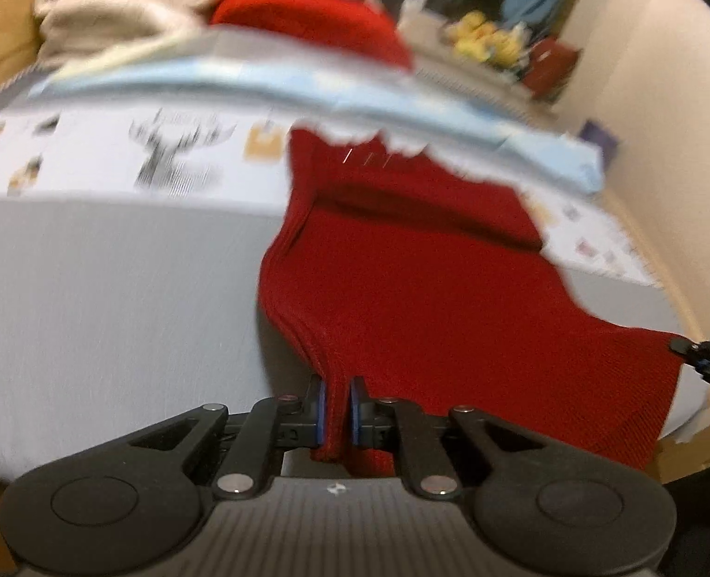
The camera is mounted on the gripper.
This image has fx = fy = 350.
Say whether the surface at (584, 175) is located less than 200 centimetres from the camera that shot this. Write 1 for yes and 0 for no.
1
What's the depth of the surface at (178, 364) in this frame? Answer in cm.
26.4 centimetres
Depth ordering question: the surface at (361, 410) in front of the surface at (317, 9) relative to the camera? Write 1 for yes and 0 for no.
1
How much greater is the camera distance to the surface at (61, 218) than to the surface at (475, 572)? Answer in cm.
27.2 centimetres
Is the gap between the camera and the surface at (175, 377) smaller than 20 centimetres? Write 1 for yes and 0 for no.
0
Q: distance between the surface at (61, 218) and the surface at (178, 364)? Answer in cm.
26.7 centimetres
